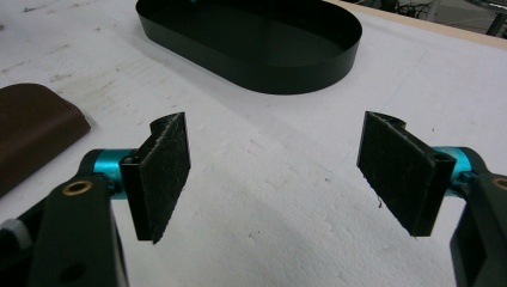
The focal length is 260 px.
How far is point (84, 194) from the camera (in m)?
0.07
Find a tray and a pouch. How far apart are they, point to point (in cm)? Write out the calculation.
Tray: pixel (257, 46), depth: about 30.0 cm
Pouch: pixel (30, 130), depth: about 18.5 cm
Offset in the image plane: about 19.5 cm
Depth offset = 30.0 - 18.5 = 11.5 cm
Distance = sqrt(offset in the image plane^2 + depth offset^2) = sqrt(19.5^2 + 11.5^2) = 22.6 cm
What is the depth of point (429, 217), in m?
0.08
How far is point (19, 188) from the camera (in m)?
0.18
